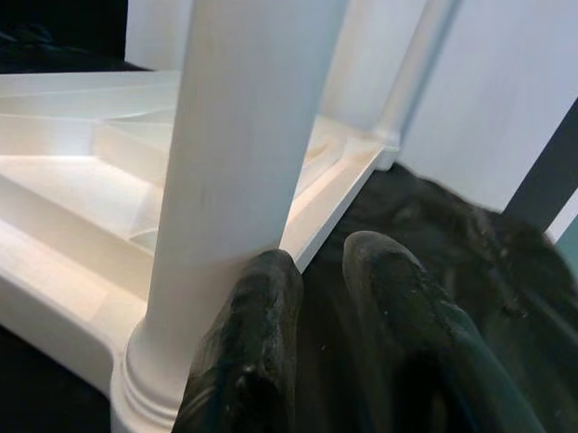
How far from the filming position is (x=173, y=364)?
0.340 feet

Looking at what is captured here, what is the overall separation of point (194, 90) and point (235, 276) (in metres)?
0.046

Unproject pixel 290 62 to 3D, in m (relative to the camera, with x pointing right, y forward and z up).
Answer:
(0.000, 0.082, 0.034)

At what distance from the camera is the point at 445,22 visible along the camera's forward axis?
0.444 metres

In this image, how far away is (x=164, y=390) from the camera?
0.334ft

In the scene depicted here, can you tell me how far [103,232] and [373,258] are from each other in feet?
0.400

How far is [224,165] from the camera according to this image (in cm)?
8.7

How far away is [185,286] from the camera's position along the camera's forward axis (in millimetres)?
97

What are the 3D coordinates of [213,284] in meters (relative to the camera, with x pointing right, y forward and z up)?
(-0.019, 0.096, -0.017)

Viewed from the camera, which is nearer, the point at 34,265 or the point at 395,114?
the point at 34,265

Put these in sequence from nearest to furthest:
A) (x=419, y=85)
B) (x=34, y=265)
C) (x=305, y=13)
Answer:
(x=305, y=13) < (x=34, y=265) < (x=419, y=85)

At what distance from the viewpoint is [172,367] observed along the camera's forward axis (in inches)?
4.07

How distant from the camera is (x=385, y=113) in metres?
0.496

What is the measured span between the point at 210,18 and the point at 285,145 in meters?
0.031

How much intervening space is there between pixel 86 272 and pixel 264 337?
0.110m

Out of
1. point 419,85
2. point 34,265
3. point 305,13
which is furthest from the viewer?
point 419,85

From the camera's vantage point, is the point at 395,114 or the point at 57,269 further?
the point at 395,114

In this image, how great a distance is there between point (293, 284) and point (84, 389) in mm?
94

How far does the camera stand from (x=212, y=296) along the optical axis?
0.319ft

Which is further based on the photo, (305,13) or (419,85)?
(419,85)

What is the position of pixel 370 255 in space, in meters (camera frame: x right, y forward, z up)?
(0.017, 0.081, -0.008)

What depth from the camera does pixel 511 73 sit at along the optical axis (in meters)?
0.511

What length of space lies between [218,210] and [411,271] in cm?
4.6
